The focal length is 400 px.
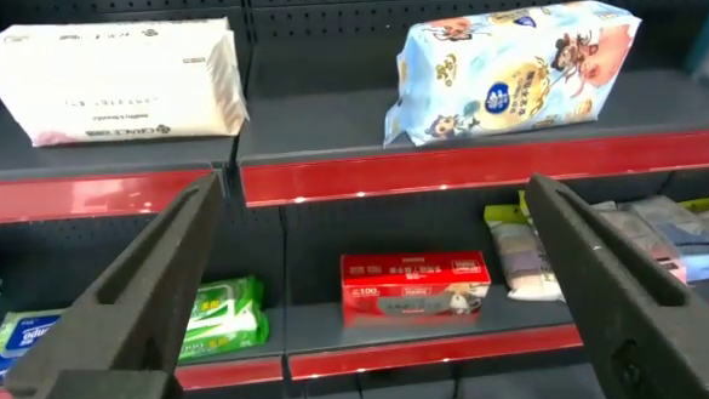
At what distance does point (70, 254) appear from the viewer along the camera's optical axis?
880mm

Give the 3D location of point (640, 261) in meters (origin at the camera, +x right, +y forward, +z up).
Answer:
(0.063, 0.088, -0.014)

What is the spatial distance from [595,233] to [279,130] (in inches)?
14.48

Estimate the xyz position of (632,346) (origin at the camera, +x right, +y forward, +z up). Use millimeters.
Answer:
(55, 80, -29)

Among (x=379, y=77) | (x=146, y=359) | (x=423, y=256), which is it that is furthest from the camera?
(x=423, y=256)

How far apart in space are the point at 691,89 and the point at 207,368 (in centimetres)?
81.0

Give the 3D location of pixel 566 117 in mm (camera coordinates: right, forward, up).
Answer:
(219, 416, 85)

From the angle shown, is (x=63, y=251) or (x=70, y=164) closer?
(x=70, y=164)

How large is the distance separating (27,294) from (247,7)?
29.86 inches

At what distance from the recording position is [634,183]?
0.895 meters

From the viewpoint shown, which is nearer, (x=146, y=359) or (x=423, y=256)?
(x=146, y=359)

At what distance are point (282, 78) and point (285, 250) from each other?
1.410 feet

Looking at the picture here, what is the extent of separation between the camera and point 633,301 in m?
0.079

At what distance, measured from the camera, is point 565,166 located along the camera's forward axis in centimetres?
42.0

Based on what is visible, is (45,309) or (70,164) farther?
(45,309)

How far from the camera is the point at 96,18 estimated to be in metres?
0.570

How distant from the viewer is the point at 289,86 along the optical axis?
0.511 metres

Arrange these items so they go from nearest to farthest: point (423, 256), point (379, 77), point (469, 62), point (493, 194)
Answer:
point (469, 62) → point (379, 77) → point (423, 256) → point (493, 194)

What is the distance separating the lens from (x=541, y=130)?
421mm

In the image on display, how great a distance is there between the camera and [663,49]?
1.923ft

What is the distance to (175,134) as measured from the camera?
410 mm

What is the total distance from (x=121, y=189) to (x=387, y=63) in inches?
14.45
